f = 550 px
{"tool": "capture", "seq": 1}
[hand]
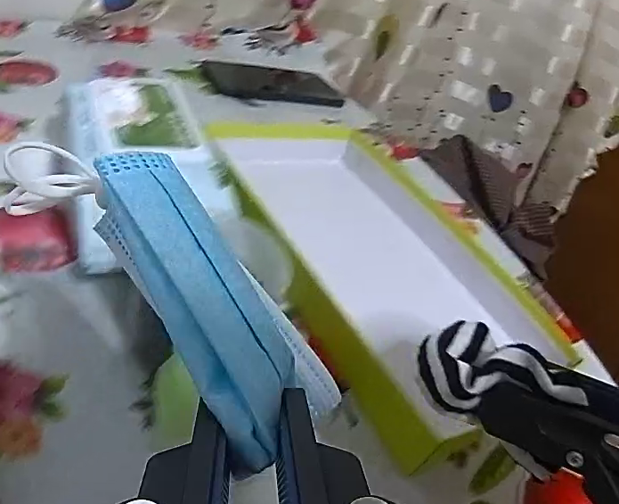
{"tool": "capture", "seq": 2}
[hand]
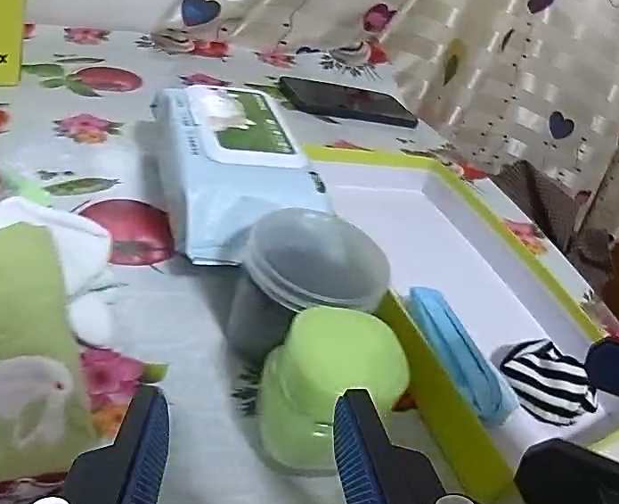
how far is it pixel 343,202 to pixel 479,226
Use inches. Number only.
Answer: 4.5
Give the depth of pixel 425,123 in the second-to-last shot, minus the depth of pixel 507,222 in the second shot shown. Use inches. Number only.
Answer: 17.2
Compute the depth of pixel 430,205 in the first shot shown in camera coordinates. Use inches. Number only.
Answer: 16.6
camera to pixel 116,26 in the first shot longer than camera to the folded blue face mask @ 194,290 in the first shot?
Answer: yes
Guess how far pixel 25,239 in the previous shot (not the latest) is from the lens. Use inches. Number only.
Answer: 11.5
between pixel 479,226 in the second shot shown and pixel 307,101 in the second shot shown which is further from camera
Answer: pixel 307,101 in the second shot shown
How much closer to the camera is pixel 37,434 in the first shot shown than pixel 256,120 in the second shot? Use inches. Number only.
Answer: 5.4
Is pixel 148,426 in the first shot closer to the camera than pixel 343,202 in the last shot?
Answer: yes
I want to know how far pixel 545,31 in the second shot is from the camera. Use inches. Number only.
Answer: 31.6
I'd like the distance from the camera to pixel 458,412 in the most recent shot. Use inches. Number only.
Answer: 9.8
